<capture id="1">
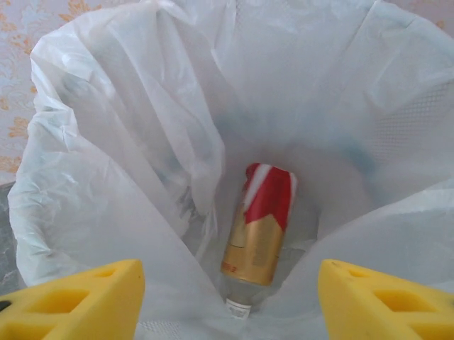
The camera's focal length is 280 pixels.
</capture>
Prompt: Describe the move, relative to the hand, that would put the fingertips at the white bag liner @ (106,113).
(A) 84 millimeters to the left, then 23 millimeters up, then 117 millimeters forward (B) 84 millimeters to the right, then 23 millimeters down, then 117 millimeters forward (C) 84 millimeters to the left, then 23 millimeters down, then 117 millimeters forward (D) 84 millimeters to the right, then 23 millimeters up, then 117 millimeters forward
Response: A

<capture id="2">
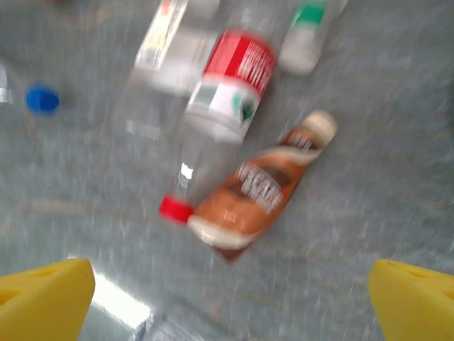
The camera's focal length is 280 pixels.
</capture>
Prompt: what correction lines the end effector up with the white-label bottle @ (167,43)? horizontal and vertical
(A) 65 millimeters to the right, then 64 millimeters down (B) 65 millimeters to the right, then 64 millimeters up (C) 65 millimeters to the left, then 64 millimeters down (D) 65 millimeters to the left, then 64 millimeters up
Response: D

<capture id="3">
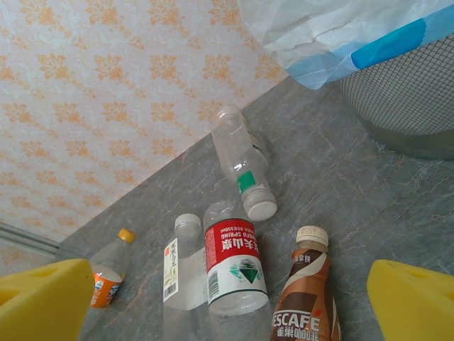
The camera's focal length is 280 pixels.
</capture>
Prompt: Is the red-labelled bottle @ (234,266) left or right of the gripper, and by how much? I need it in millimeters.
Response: 4 millimeters to the right.

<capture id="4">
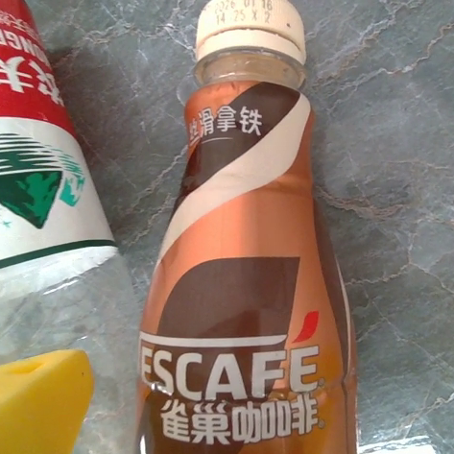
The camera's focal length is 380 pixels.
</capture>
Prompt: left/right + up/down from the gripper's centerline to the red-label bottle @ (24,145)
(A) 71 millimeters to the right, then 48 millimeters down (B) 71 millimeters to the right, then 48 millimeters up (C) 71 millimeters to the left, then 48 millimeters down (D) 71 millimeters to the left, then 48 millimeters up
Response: D

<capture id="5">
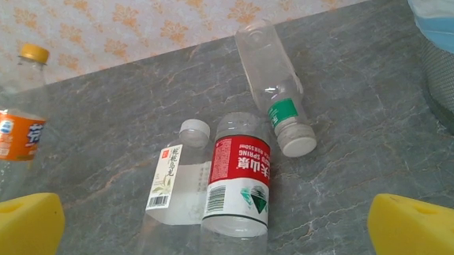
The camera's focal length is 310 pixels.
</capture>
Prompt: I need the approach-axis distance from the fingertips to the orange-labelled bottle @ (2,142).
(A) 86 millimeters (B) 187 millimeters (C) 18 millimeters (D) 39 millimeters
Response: B

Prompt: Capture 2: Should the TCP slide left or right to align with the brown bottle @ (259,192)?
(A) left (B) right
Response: B

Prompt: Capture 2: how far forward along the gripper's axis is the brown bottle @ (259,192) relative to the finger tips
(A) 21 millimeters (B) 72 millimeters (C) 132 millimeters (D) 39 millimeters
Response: C

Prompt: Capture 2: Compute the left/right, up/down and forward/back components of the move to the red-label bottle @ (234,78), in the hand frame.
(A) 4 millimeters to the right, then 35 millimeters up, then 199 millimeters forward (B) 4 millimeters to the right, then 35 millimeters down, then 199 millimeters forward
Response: A

